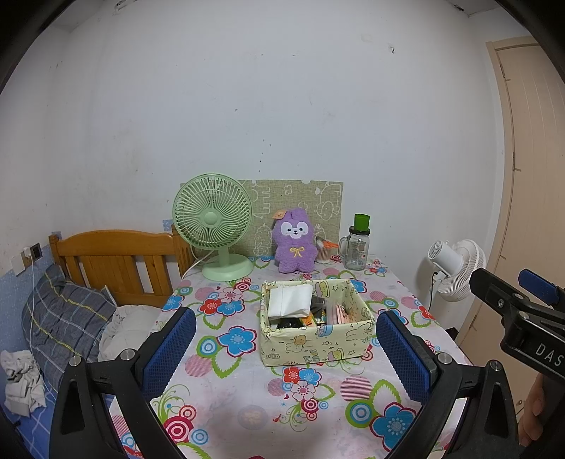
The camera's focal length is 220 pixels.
### Depth order question: does the point at (197, 287) come after the point at (208, 322) going away from the camera?
Yes

### Compare the depth of the point at (350, 159) and the point at (146, 288). Which is farther? Reply in plain English.
That's the point at (146, 288).

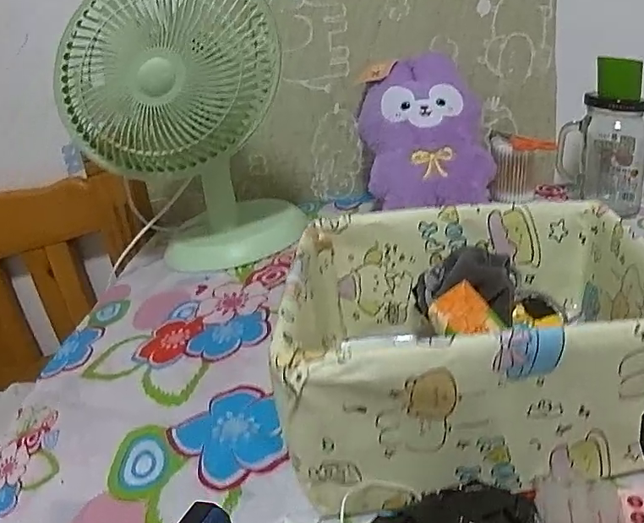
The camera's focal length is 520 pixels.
### Depth order question: does the point at (442, 271) come after the point at (136, 169) going away from the camera?
No

### Compare the depth of the point at (302, 474) and the point at (596, 335). Which is farther? Reply in plain English.
That's the point at (302, 474).

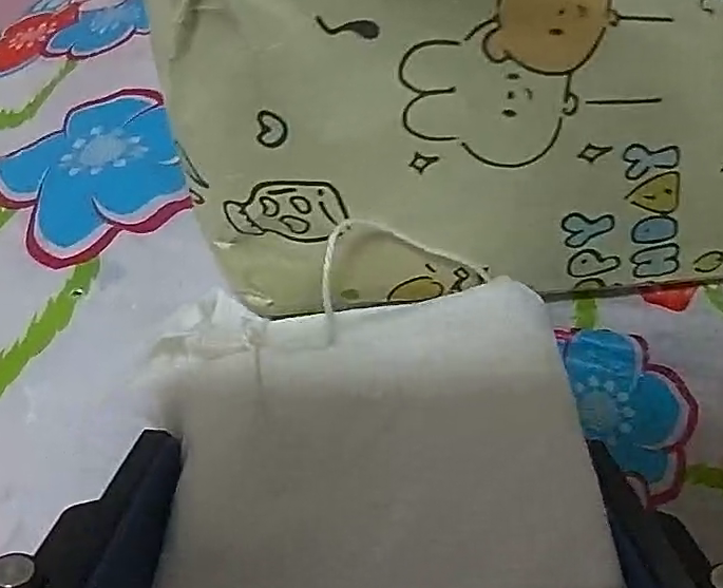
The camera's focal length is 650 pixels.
### Depth order question: does the point at (177, 7) come after the point at (403, 310) going away from the camera?
No

### Compare the depth of the point at (74, 65) and the point at (193, 242). Which is farther? Reply in plain English.
That's the point at (74, 65).

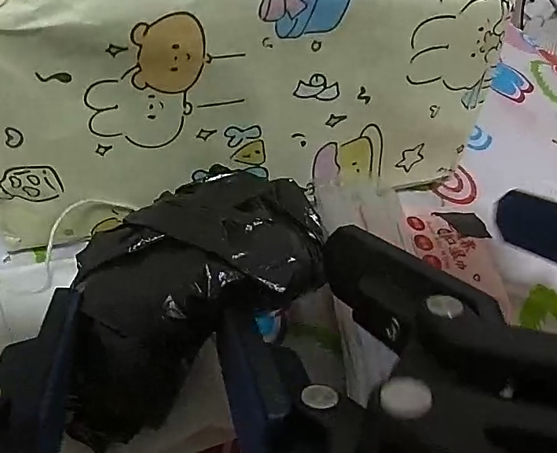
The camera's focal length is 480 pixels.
### Depth order question: does the point at (12, 298) come after the point at (462, 66) going away from the camera?
No

### Compare the depth of the point at (356, 361) and the point at (441, 182). Which is farther? Reply in plain English.
That's the point at (441, 182).

